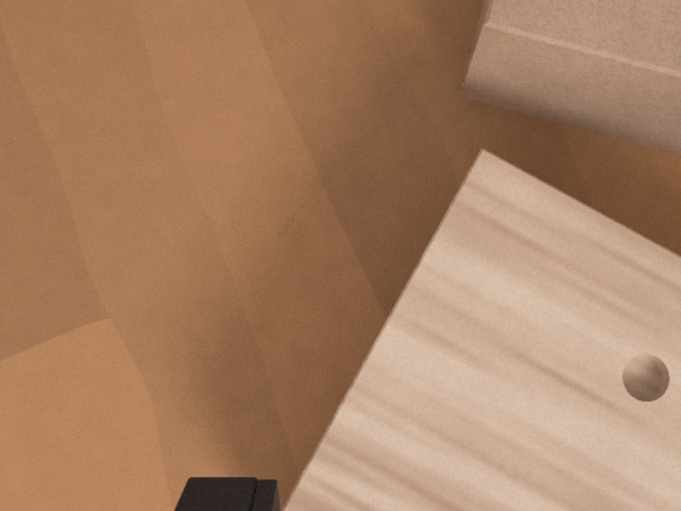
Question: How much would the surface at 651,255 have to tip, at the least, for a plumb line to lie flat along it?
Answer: 90°

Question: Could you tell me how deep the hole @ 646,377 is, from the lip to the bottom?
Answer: 0.5 cm

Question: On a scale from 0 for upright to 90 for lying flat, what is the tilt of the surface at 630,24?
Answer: 90°

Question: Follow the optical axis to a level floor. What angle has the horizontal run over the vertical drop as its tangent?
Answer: 8°

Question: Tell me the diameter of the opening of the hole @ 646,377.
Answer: 1.0 cm

